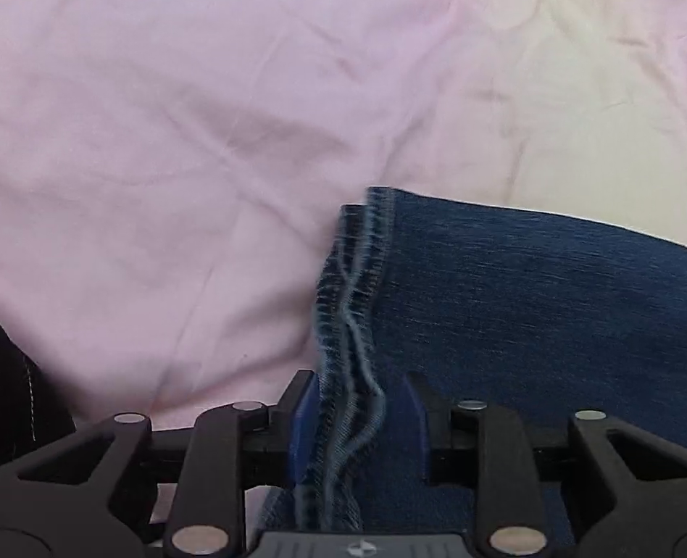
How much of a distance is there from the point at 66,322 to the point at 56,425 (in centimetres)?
4.3

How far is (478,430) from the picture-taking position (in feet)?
0.319

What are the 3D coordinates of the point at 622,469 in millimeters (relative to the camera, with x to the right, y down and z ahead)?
(42, 30, 72)

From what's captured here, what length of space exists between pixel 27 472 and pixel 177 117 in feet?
0.696

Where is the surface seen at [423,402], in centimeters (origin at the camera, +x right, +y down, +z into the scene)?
(1.7, 2.7, 11.4)

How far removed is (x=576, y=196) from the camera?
1.050ft

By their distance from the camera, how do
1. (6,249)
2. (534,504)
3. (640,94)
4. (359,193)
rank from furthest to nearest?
(640,94) → (359,193) → (6,249) → (534,504)

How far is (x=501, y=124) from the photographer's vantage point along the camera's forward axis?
34.0cm

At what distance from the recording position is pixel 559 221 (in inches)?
10.43

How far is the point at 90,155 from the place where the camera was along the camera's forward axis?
226mm

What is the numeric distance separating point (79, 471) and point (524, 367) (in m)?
0.199

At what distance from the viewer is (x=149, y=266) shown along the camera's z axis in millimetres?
227

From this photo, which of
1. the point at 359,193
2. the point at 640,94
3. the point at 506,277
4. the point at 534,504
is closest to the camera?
the point at 534,504

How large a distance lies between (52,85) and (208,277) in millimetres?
122

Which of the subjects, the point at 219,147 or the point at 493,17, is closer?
the point at 219,147

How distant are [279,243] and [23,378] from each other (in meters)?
0.133

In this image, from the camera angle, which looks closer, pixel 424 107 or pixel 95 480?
pixel 95 480

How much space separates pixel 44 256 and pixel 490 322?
0.199 metres

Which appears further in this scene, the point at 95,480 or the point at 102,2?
the point at 102,2

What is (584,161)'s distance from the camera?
0.338 meters

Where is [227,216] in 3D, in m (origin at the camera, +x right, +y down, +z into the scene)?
(-0.054, -0.029, 0.250)

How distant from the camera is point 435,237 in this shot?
0.252 metres

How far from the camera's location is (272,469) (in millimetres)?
95
